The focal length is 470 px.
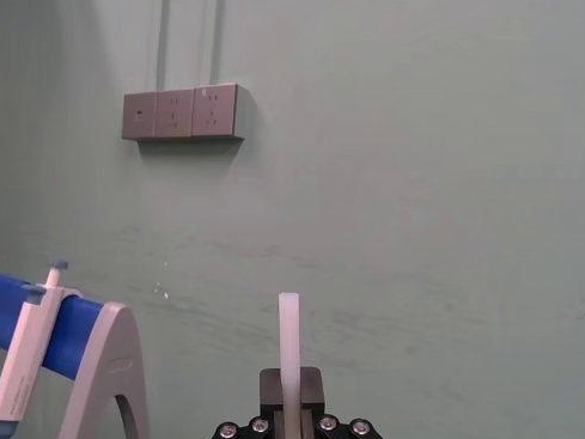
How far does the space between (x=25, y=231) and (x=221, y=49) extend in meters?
0.651

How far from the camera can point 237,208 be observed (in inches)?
31.42

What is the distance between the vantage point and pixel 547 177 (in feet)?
1.949

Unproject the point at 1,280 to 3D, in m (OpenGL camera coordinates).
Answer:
(-0.320, -0.068, -0.497)

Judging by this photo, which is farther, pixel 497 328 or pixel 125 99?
pixel 125 99

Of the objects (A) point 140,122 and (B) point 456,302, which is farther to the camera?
(A) point 140,122

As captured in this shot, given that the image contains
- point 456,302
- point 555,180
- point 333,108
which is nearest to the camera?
point 555,180

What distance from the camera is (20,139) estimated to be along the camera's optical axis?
3.569 feet

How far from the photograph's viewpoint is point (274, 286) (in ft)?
2.497

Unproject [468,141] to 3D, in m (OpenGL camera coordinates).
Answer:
(0.232, 0.103, -0.636)

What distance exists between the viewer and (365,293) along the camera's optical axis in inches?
27.31

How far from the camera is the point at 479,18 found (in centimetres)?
63.4

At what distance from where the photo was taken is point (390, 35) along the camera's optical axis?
2.253 ft

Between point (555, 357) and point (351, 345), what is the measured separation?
258 millimetres

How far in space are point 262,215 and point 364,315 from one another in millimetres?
226

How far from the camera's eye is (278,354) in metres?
0.754

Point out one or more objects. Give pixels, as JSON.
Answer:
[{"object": "rod", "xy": [287, 337]}]

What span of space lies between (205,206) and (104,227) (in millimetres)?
261
